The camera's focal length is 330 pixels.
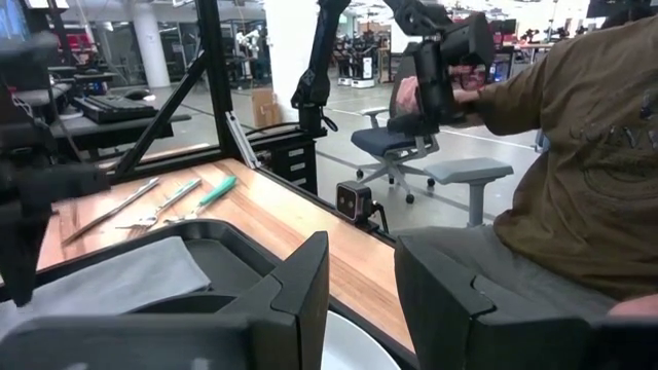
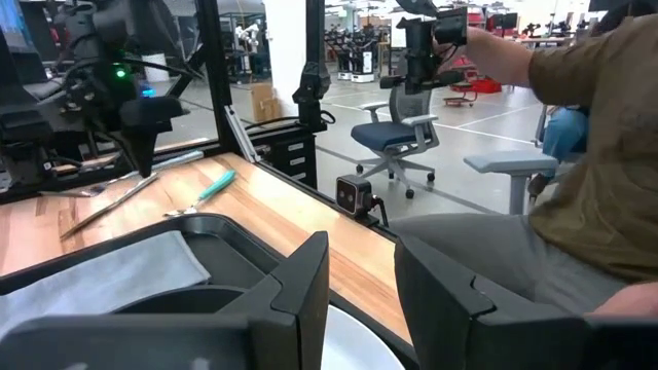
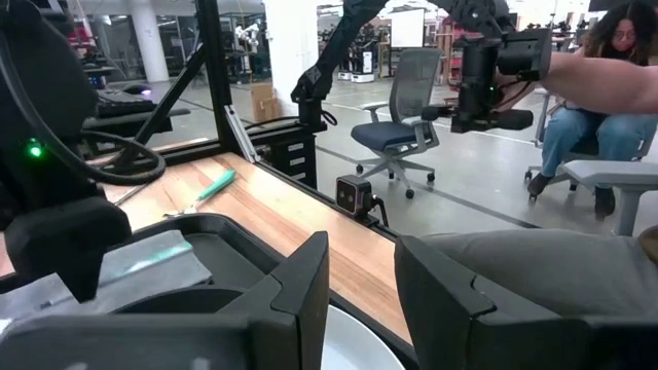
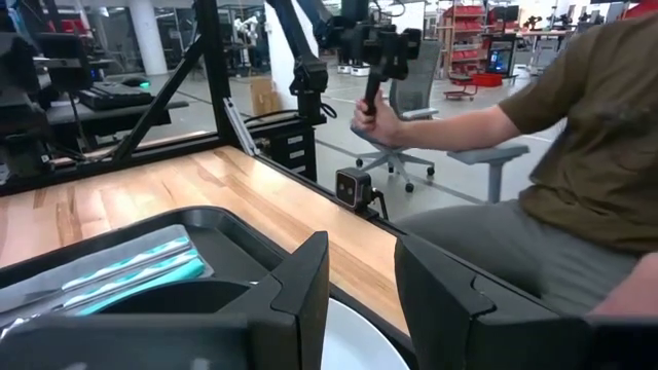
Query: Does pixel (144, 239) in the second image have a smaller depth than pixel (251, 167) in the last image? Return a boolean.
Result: true
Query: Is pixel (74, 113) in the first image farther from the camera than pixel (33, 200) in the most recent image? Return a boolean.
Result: true
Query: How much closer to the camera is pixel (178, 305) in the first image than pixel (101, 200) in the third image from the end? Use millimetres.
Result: 302 millimeters
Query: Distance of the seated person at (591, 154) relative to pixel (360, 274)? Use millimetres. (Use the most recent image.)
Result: approx. 433 millimeters
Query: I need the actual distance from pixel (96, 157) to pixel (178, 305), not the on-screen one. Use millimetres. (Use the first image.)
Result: approx. 945 millimeters
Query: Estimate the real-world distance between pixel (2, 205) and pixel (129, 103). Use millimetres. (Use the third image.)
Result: approx. 1006 millimeters
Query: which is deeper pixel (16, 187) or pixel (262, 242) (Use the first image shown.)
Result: pixel (262, 242)
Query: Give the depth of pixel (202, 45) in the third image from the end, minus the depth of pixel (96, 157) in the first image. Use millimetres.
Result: -281 millimeters
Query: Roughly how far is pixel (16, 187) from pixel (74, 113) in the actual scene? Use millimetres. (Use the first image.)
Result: approx. 1217 millimeters
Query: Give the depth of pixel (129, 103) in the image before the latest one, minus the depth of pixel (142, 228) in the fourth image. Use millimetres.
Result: 627 millimeters
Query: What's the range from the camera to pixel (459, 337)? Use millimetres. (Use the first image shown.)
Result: approx. 63 millimeters
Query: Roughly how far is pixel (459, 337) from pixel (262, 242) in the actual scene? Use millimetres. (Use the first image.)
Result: approx. 420 millimeters
